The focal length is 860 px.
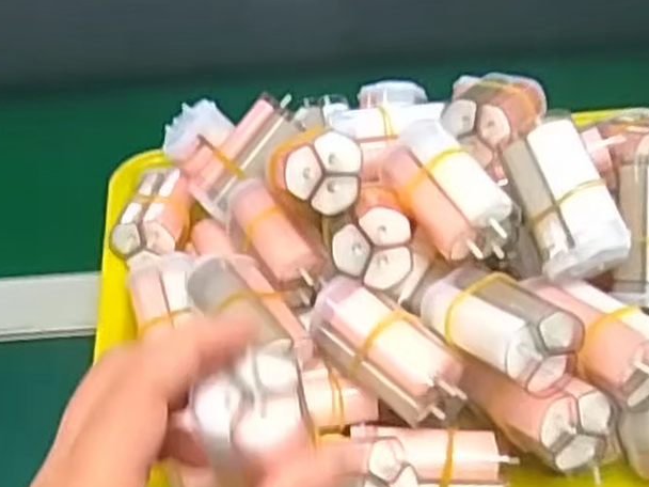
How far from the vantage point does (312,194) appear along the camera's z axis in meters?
0.369

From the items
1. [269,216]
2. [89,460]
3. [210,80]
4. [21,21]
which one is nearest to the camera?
[89,460]

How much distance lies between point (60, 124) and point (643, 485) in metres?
1.708

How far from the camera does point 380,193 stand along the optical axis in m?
0.388

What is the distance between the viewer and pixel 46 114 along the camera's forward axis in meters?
1.863

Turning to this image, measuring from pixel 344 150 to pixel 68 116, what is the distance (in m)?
1.635

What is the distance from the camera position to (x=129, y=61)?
1859 millimetres

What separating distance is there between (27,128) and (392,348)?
1687 millimetres

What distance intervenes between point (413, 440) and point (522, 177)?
0.121m

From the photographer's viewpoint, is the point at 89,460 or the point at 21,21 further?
the point at 21,21

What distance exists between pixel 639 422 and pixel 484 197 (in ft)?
0.379

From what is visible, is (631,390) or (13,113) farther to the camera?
(13,113)

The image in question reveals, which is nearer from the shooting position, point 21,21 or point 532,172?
point 532,172

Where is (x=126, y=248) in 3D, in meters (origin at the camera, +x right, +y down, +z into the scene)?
(-0.101, 0.002, 0.432)

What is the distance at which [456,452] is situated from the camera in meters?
0.356

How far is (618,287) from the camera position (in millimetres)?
380

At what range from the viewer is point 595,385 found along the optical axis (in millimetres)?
341

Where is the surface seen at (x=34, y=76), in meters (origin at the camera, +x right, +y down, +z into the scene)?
(-0.616, -0.355, 1.806)

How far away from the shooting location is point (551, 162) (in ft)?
1.203

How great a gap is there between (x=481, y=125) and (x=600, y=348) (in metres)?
0.124

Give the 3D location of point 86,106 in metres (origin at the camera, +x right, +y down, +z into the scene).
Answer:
(-0.528, -0.305, 1.892)

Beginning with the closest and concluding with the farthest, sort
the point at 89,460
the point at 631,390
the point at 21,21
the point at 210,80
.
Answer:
1. the point at 89,460
2. the point at 631,390
3. the point at 21,21
4. the point at 210,80

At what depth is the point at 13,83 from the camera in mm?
1796
